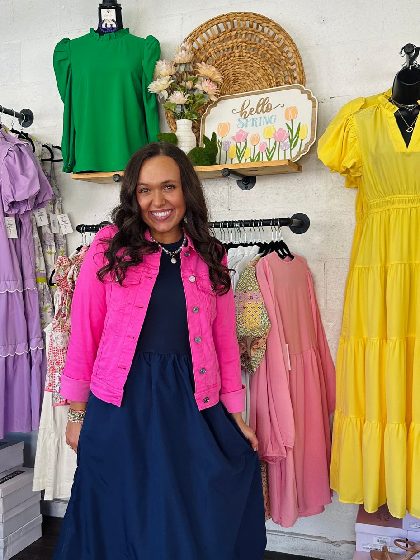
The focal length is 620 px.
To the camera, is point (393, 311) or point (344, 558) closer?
point (393, 311)

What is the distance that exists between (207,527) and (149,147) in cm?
113

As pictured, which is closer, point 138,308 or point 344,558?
point 138,308

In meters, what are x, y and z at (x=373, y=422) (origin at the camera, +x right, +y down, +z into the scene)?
(0.59, 0.51, 2.22)

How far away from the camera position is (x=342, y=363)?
2372 mm

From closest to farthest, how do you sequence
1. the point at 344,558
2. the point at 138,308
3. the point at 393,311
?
the point at 138,308 → the point at 393,311 → the point at 344,558

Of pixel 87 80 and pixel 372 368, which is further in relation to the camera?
pixel 87 80

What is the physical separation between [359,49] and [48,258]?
1.73m

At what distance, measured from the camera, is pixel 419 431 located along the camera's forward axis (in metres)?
2.15

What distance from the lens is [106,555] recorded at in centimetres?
184

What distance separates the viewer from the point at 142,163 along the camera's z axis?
1.83 m

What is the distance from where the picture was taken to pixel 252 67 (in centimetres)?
273

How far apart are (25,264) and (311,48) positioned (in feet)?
5.38

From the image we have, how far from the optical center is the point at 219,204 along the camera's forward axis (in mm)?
2885

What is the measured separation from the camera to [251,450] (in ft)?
6.38

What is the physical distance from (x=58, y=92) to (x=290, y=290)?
1.63 metres

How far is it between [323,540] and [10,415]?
1543mm

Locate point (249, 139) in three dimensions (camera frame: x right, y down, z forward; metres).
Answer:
(0.17, -0.60, 2.66)

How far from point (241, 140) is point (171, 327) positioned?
1.15 meters

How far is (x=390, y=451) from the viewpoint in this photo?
2171 millimetres

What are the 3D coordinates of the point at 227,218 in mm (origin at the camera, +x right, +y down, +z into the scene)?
(81, -285, 2872)

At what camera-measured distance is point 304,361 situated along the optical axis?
8.09 ft

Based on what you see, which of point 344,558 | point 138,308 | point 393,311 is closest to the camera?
point 138,308
